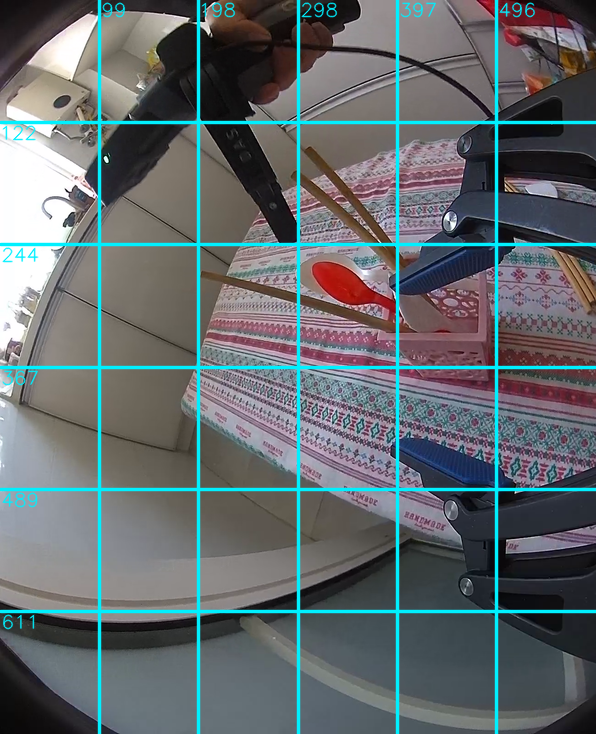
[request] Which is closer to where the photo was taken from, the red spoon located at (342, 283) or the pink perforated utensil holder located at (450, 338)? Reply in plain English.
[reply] The pink perforated utensil holder, it seems.
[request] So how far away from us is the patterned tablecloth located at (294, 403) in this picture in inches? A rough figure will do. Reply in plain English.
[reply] Around 15 inches.
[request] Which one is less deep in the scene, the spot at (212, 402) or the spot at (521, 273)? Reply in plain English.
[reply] The spot at (521, 273) is in front.
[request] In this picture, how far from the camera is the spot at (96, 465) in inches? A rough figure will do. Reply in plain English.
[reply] 20 inches or so.
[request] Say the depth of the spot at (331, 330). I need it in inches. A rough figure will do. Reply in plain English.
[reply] 15 inches.
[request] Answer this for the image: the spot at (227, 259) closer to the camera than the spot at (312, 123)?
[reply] no
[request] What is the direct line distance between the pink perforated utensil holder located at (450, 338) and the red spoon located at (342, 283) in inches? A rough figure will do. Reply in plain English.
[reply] Roughly 3 inches in a straight line.
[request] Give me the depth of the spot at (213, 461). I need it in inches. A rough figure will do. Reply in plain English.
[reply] 37 inches or so.
